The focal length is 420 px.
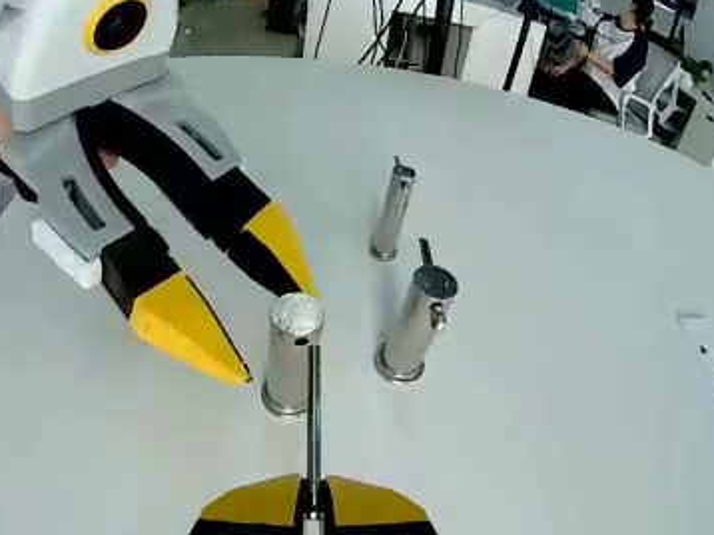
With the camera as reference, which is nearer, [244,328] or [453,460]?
[453,460]

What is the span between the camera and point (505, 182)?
0.377 meters

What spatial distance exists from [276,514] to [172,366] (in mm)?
128

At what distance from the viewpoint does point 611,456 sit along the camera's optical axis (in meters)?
0.193

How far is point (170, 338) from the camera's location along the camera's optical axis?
130 mm

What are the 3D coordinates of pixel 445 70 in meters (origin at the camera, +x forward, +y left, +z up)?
(2.009, -0.490, 1.019)

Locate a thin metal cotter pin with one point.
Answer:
(314, 400)

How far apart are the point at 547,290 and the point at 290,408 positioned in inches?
7.82

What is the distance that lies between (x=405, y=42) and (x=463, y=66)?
1.837ft

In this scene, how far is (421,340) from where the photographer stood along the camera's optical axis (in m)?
0.183

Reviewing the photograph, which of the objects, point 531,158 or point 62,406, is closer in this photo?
point 62,406

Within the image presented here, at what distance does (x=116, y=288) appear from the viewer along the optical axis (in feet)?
0.416

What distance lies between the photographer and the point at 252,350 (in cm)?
20.4

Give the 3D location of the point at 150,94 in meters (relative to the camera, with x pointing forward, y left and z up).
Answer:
(0.158, 0.087, 0.078)

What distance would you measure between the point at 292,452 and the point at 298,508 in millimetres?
88

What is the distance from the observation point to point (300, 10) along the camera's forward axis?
321.6cm

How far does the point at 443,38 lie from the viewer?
0.777 m

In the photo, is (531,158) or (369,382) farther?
(531,158)
